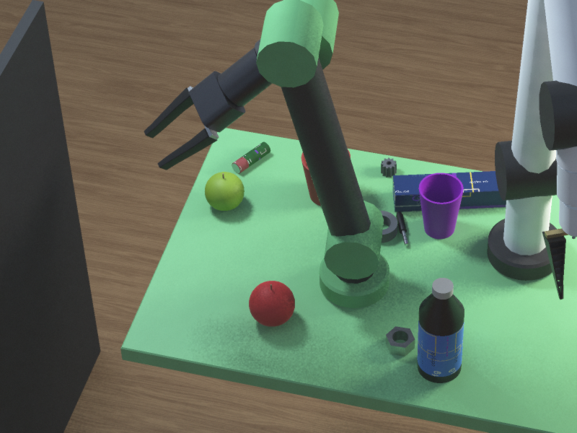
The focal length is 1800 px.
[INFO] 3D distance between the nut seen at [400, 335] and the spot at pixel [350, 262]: 0.14 m
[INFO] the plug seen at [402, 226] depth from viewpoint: 2.86 m
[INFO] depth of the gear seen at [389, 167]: 2.94 m
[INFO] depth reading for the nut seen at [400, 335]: 2.71 m
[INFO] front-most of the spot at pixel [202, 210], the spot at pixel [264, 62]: The spot at pixel [264, 62]
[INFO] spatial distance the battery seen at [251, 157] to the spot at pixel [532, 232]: 0.51 m
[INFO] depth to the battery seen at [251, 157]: 2.97 m
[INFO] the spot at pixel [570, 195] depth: 2.34 m
